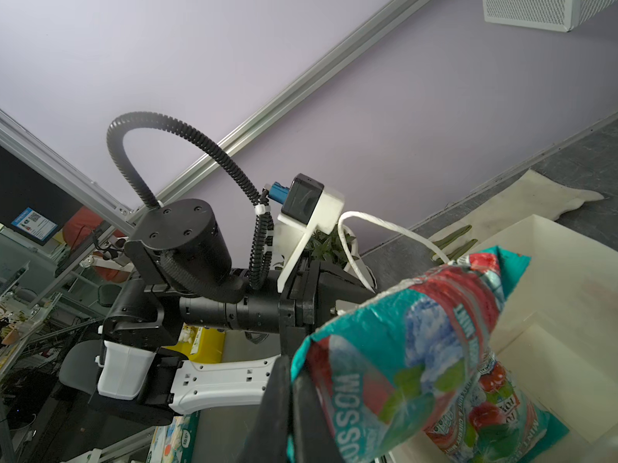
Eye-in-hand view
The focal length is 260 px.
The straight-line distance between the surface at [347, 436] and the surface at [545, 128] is 71.0 centimetres.
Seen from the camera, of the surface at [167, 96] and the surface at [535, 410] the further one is the surface at [167, 96].
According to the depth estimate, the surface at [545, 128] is 55.9 centimetres from the camera.
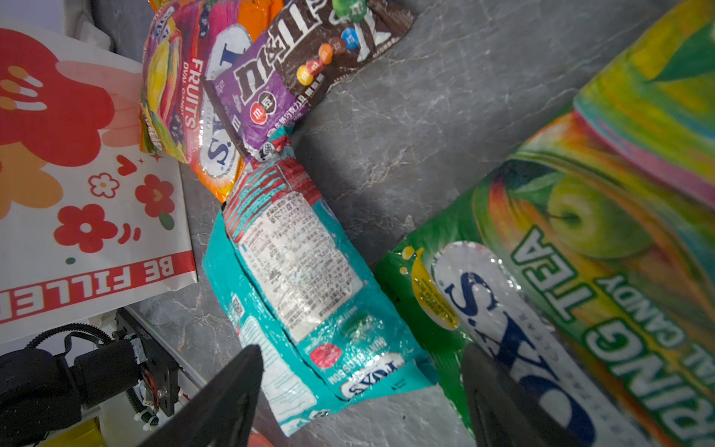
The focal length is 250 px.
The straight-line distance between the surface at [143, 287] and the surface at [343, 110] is 22.8 centimetres.
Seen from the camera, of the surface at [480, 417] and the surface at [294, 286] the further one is the surface at [294, 286].
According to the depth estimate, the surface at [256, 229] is 12.9 centimetres from the camera.
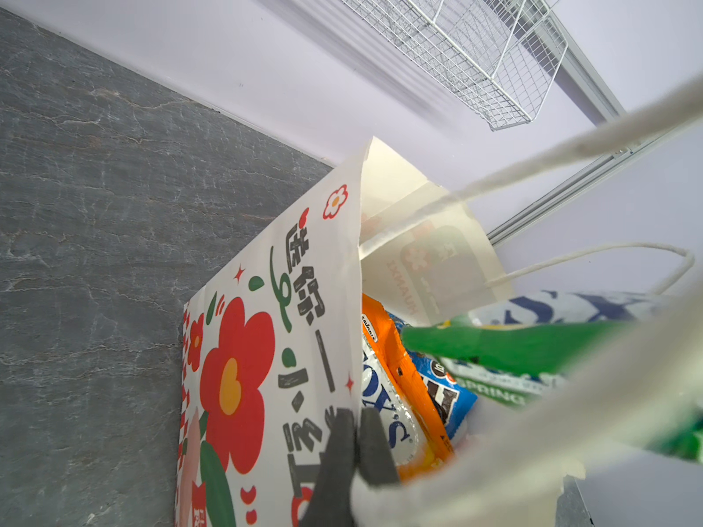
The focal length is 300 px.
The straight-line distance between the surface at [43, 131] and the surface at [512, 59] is 68.0 centimetres.
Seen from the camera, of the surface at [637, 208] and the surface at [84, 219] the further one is the surface at [637, 208].
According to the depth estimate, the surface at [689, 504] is 51.4 centimetres from the camera.
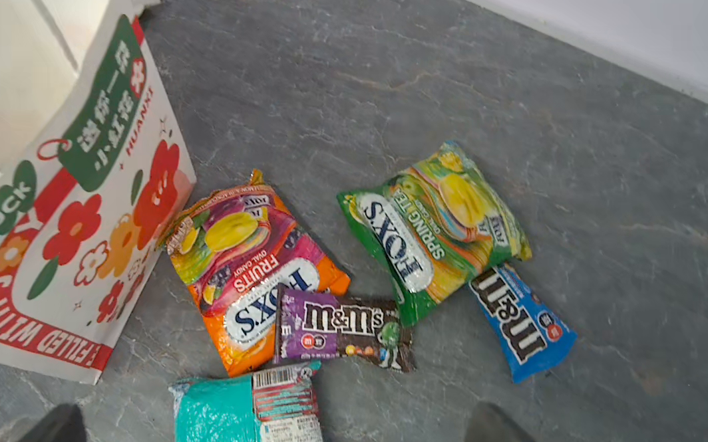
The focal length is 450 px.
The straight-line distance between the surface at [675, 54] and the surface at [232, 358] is 57.2 centimetres.
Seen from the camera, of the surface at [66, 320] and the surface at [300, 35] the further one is the surface at [300, 35].
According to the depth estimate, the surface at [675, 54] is 56.4 centimetres from the camera.
